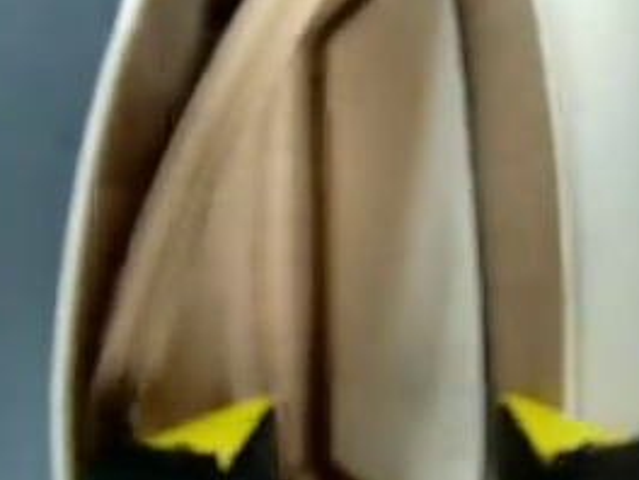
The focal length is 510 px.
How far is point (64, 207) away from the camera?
0.556ft

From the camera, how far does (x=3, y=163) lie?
0.159 meters

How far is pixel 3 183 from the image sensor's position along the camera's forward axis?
0.524 ft

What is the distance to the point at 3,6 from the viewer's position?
0.154 meters

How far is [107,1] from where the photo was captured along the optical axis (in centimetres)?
17.1

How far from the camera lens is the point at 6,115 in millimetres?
159
